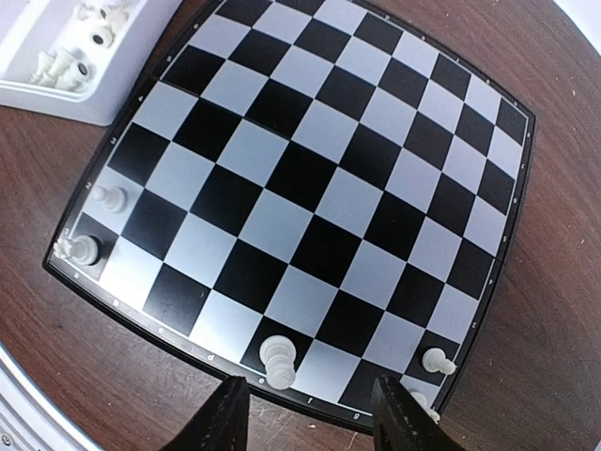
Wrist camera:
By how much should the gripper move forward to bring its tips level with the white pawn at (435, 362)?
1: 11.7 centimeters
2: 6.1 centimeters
2
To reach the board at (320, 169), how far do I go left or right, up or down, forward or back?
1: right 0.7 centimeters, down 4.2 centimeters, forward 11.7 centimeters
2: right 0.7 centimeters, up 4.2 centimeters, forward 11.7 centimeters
2
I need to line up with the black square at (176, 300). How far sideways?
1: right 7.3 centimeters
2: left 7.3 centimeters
2
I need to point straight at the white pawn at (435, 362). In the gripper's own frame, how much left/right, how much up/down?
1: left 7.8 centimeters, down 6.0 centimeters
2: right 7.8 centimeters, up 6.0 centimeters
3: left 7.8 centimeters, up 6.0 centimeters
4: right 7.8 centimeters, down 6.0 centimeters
4
